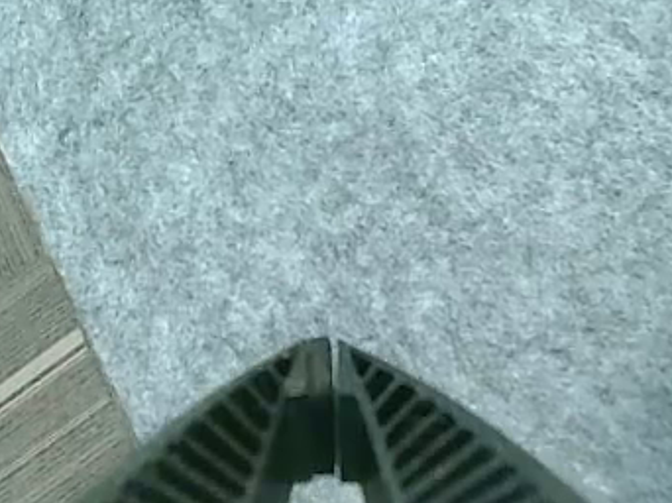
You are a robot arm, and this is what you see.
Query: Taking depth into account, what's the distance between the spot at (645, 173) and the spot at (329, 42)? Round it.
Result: 4 in
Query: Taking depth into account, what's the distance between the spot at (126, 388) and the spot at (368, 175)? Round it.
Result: 3 in
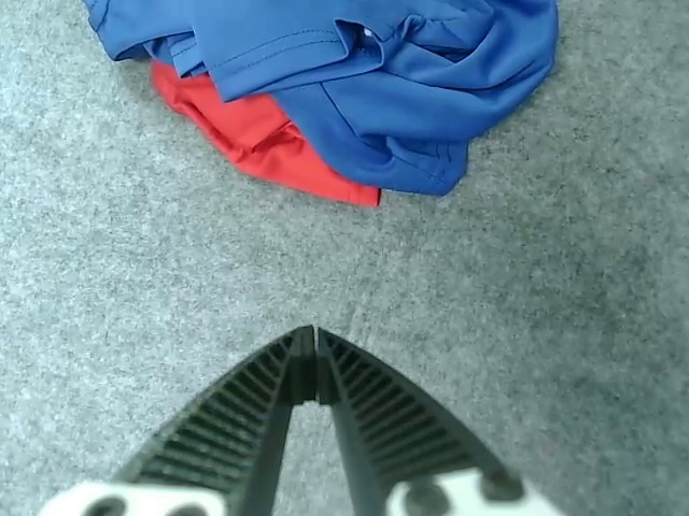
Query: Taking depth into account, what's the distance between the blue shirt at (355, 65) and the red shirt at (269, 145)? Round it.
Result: 3 in
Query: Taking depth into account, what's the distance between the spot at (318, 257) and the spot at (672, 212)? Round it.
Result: 8 in
